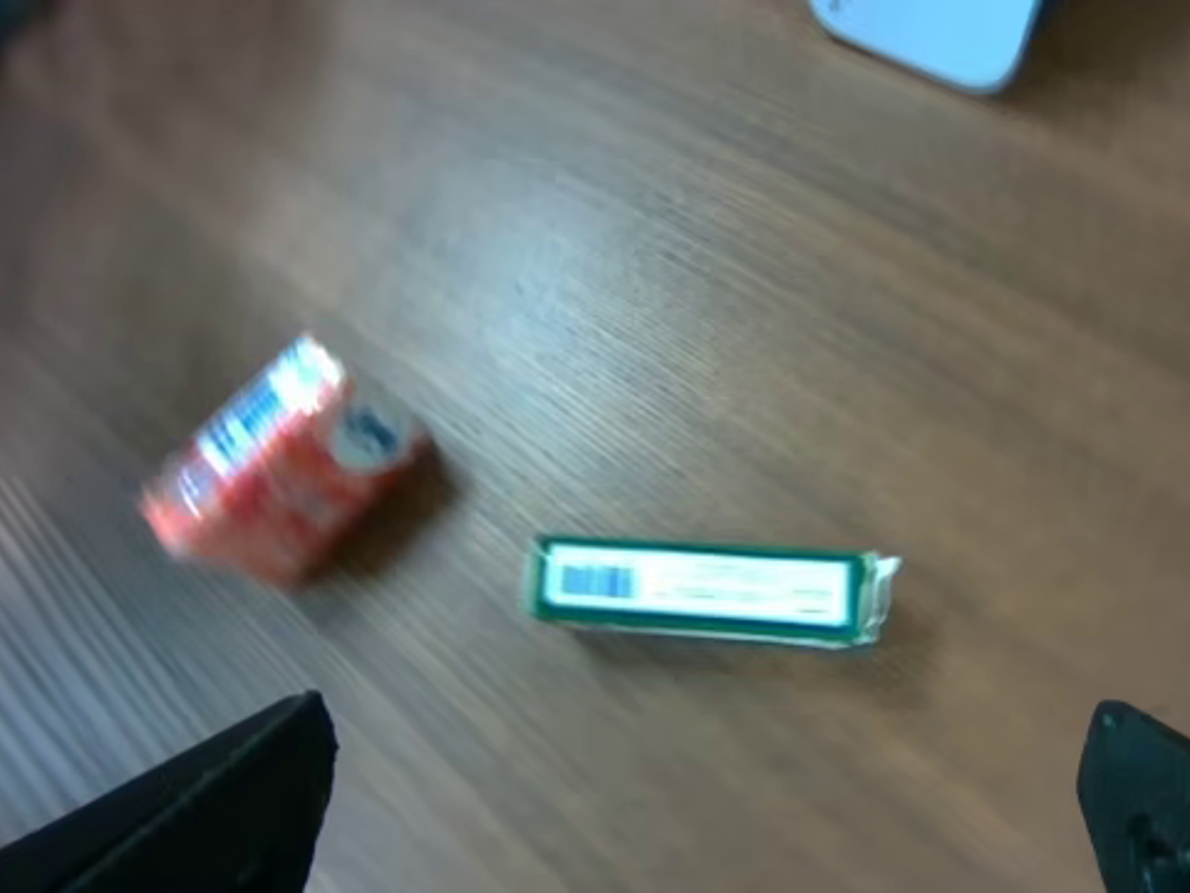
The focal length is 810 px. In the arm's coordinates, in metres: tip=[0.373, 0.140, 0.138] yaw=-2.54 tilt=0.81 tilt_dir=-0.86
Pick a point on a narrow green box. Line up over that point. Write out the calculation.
Narrow green box: pixel (759, 594)
Where the gripper would land: (766, 752)
Gap right in the image ≈ 0.000 m
Gap up in the image ≈ 0.039 m
Image right, in the arm's axes = (cos(yaw), sin(yaw)) = (cos(-2.54), sin(-2.54)) = (-0.824, -0.566)
Image up, in the arm's axes = (-sin(yaw), cos(yaw)) = (0.566, -0.824)
Move = gap right × image right + gap up × image up = 0.000 × (-0.824, -0.566) + 0.039 × (0.566, -0.824) = (0.022, -0.032) m
New position = tip + move = (0.373, 0.140) + (0.022, -0.032) = (0.395, 0.108) m
Length of the move = √(0.022² + (-0.032)²) = 0.039 m
Lined up before the move (within 0.02 m)? 0.039 ≥ 0.02, so no
